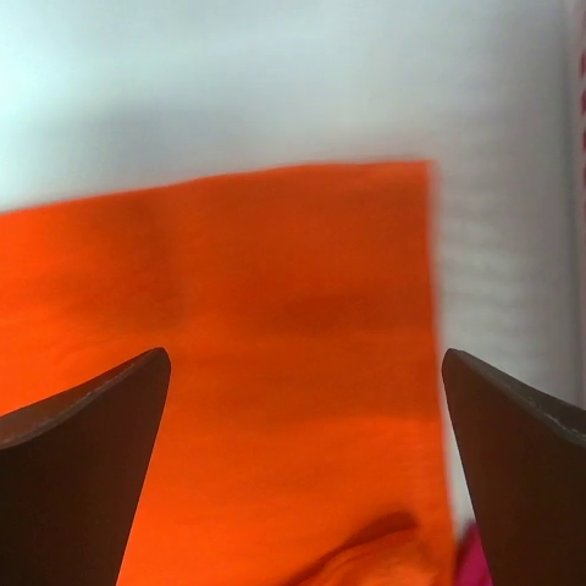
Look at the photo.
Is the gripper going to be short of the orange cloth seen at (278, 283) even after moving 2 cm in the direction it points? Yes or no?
yes
